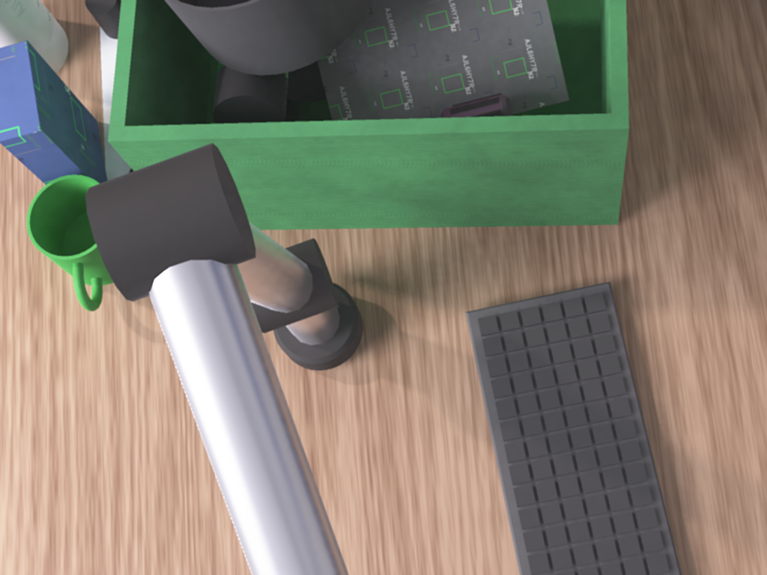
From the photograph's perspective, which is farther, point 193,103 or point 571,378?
point 193,103

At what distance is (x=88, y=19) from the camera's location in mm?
1296

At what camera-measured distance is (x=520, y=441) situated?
110.2 centimetres

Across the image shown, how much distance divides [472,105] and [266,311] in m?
0.25

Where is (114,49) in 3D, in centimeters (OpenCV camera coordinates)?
(-26.7, -23.7, 128.1)

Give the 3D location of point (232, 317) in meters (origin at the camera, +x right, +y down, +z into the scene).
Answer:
(-0.072, 0.014, 0.612)

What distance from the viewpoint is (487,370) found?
112.6 cm

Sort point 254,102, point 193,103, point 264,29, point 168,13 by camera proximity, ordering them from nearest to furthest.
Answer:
1. point 264,29
2. point 254,102
3. point 168,13
4. point 193,103

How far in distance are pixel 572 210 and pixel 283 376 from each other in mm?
297

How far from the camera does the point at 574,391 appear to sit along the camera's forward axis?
3.635 ft

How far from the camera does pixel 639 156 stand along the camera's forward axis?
46.33 inches

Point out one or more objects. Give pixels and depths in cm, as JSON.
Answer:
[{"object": "cylinder", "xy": [105, 15], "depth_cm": 123.8}, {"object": "box", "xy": [46, 119], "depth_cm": 109.2}]

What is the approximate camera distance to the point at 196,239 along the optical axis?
59.9 cm

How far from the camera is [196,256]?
60.4cm

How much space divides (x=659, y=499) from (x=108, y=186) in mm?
631

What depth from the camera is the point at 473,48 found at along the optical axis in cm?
109.9

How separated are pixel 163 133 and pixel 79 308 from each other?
0.27 m

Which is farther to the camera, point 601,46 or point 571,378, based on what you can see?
point 601,46
